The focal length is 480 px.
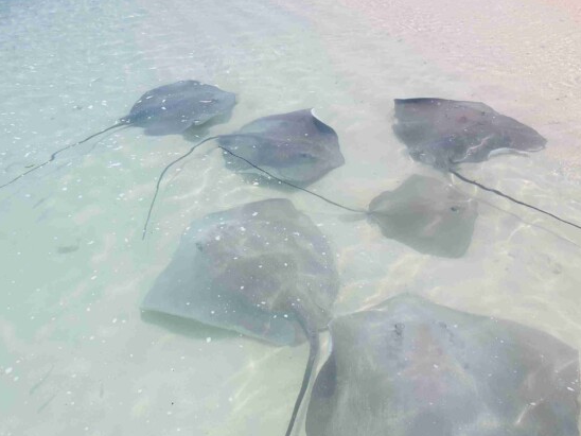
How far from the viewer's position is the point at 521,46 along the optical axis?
325 inches

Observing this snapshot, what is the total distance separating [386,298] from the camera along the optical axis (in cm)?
432

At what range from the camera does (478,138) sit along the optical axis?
558 cm

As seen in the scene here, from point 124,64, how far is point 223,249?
219 inches

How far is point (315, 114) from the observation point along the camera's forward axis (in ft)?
22.2

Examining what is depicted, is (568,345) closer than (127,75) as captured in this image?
Yes

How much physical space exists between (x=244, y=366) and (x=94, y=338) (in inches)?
54.1

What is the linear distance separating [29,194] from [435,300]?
4.64 metres

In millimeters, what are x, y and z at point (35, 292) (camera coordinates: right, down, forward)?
(-2430, 707, 4533)

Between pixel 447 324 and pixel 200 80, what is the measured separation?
588 cm

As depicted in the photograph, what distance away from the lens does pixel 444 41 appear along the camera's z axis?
28.0ft

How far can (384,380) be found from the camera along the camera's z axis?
9.77 ft

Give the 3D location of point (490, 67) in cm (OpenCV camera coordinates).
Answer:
(318, -240, 772)

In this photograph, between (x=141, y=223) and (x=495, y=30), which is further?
(x=495, y=30)

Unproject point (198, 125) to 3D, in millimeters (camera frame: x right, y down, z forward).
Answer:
(-1226, -1232, 6401)

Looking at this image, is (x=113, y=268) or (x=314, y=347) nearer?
(x=314, y=347)

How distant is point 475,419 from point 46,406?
3.12 meters

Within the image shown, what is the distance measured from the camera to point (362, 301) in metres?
4.28

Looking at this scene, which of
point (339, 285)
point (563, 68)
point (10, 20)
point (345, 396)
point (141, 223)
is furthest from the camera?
point (10, 20)

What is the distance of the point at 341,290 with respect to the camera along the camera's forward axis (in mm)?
4386

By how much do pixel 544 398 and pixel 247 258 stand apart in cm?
235

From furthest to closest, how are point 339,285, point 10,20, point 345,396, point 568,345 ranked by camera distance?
point 10,20
point 339,285
point 568,345
point 345,396

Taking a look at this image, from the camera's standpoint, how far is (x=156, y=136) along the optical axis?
6348mm
